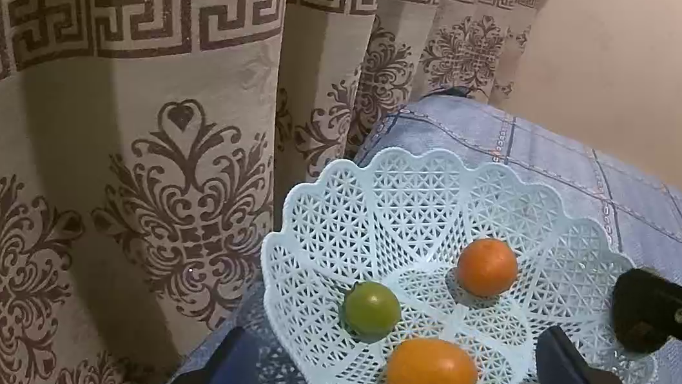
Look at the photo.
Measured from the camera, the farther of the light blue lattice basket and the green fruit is the light blue lattice basket.
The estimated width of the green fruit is 30 millimeters.
